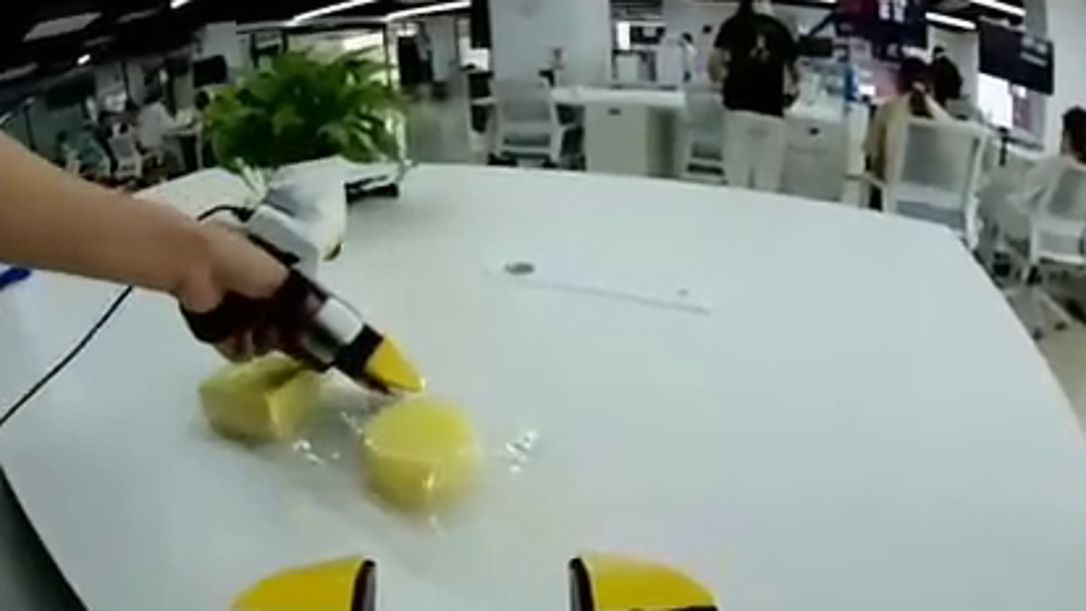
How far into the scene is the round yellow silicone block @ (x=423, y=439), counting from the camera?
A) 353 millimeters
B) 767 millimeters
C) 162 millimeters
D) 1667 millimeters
A

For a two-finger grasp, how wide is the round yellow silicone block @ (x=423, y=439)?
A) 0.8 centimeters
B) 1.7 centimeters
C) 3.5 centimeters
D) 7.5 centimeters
D

